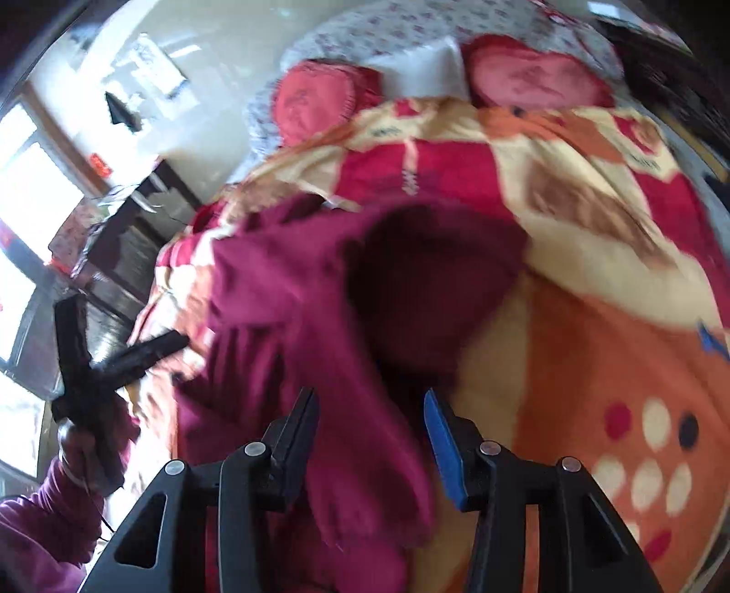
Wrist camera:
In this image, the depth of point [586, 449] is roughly 154 mm.
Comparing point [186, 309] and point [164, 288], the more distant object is point [164, 288].
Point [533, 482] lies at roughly 59 mm from the camera.
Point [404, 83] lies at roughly 522 mm from the camera.
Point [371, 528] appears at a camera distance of 163 mm.
